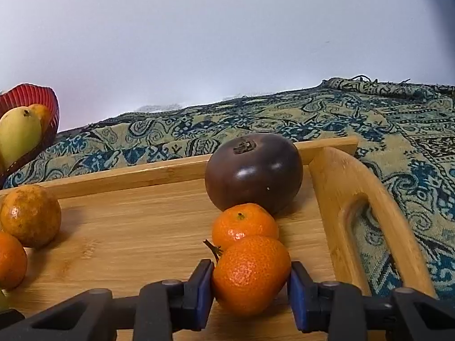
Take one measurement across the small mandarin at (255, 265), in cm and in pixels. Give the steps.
Real size ~ 3.5 cm
Edges: (225, 308), (275, 237)
Size in pixels = sqrt((275 - 225)**2 + (308 - 237)**2) = 87 px
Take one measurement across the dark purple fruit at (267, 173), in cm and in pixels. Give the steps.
Real size ~ 6.5 cm
Edges: (205, 169), (302, 176)
Size in pixels = sqrt((302 - 205)**2 + (176 - 169)**2) = 97 px
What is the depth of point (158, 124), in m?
0.419
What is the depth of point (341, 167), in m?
0.223
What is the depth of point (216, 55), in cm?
58.0
